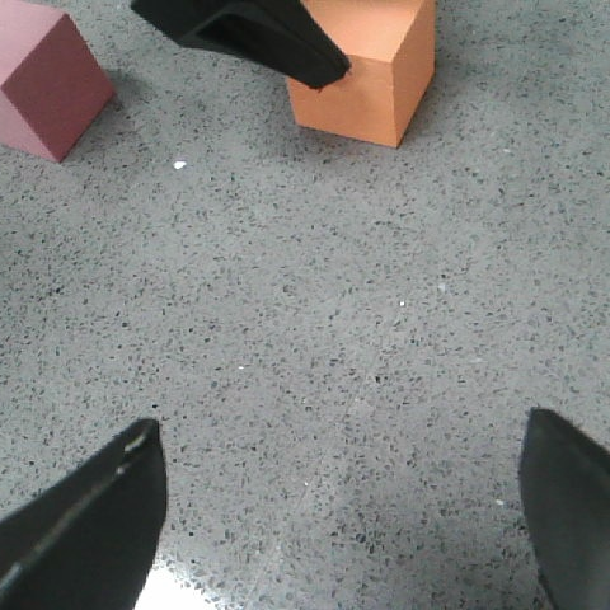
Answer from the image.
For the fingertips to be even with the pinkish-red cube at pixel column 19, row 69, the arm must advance 0.244 m.
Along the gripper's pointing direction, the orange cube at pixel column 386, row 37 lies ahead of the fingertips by 0.226 m.
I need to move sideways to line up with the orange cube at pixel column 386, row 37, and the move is 0.017 m to the right.
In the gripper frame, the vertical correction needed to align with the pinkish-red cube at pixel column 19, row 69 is 0.063 m up.
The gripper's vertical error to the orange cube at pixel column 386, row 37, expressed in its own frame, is 0.079 m up.
